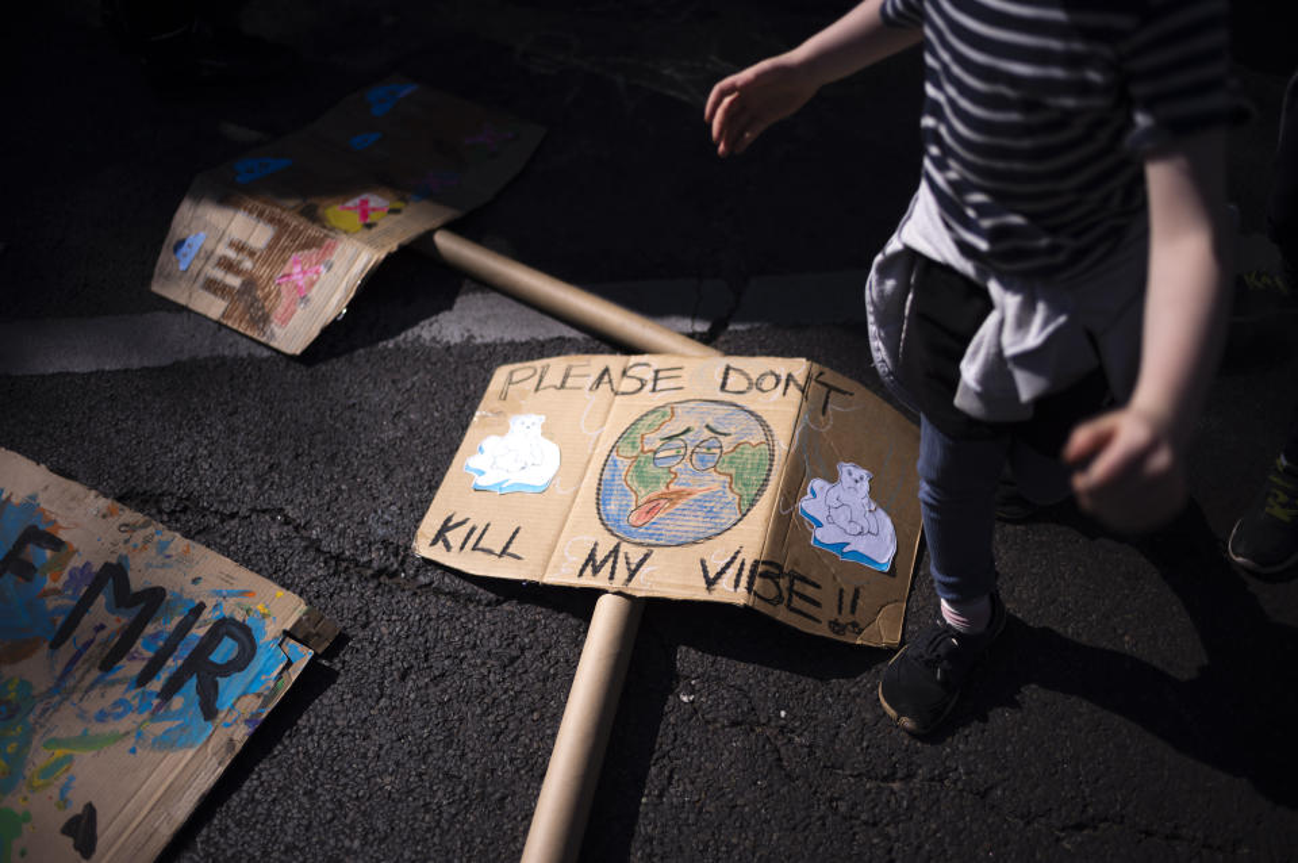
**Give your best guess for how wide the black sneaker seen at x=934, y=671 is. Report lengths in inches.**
about 3.0 in

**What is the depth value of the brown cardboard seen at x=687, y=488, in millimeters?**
about 1316 mm

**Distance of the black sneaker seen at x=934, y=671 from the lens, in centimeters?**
about 119.4 cm

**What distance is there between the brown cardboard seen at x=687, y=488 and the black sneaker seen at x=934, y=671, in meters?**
about 0.341 m

